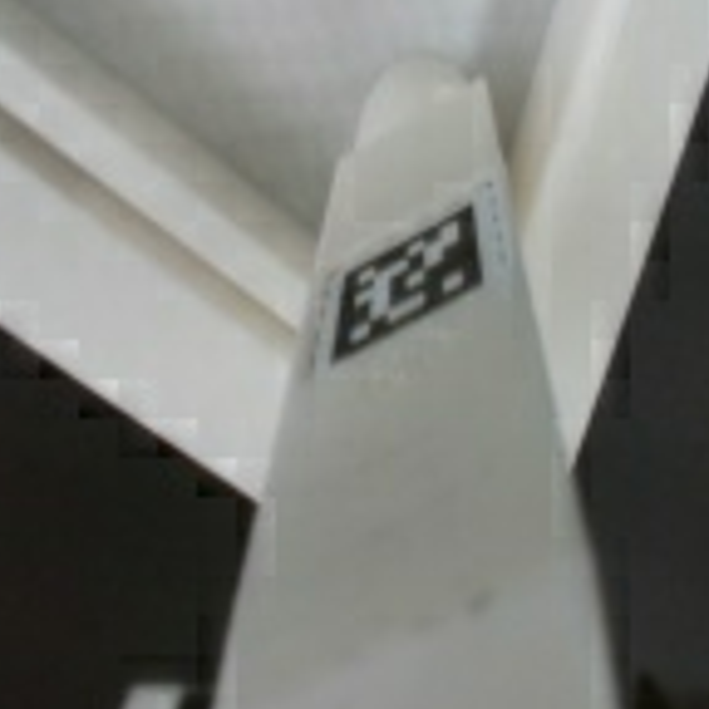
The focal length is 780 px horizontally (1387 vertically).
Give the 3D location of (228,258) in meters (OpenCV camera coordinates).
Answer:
(-0.027, -0.011, 0.166)

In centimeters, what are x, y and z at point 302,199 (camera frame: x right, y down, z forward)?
(-1.3, -2.2, 19.3)

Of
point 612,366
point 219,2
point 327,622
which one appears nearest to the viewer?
point 327,622

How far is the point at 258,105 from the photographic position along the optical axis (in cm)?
18.8

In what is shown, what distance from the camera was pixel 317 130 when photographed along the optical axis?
19.0cm

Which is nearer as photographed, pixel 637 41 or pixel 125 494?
pixel 637 41

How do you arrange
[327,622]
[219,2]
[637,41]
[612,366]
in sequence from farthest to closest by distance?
1. [612,366]
2. [219,2]
3. [637,41]
4. [327,622]

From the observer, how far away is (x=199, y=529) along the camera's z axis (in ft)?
0.696

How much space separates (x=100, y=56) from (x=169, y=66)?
0.051 feet

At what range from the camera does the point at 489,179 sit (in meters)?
0.121

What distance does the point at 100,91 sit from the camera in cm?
17.3

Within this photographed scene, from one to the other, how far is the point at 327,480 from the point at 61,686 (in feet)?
0.540

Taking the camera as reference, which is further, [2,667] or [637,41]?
[2,667]

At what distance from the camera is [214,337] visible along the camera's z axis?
0.560 feet

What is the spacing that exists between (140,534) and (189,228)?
0.067m

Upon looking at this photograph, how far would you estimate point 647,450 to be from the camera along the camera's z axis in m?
0.213

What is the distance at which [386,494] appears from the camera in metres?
0.076

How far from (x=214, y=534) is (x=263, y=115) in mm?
66

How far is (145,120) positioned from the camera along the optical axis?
0.178m

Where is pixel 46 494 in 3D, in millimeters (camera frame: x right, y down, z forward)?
(-80, 20, 209)

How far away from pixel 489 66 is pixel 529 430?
12.5cm

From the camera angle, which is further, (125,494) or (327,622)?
(125,494)
